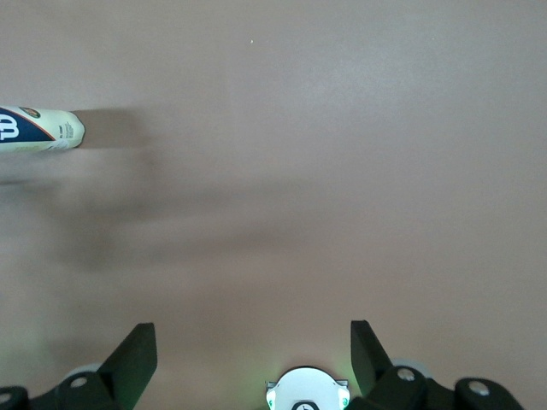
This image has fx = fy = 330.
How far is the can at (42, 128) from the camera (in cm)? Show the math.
Real span ≈ 6.7 cm
Edges: (42, 109), (42, 149)
Span in pixels = 149 - 109 = 40 px
Depth = focal length · real span / span in pixels = 330 · 6.7 / 40 = 55.3 cm
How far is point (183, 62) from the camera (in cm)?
61.0
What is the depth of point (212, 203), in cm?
67.1
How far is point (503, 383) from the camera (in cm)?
71.0
